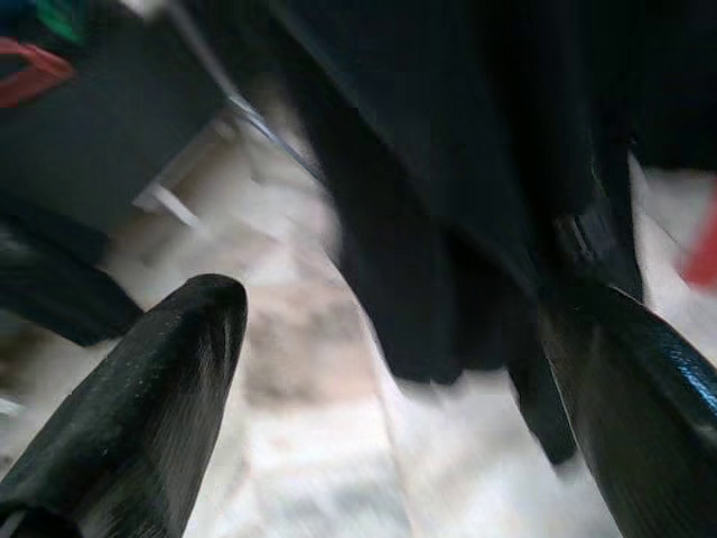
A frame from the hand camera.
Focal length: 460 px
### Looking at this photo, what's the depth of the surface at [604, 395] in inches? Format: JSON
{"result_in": 2.9}

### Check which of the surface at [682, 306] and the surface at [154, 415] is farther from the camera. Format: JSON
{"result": "surface at [682, 306]"}

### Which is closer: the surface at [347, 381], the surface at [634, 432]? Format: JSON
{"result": "surface at [634, 432]"}

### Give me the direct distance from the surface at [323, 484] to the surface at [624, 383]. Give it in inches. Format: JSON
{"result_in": 34.1}

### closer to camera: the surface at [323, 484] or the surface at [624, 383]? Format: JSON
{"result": "surface at [624, 383]"}

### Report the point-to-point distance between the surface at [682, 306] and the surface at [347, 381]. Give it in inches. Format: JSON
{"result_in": 25.3}

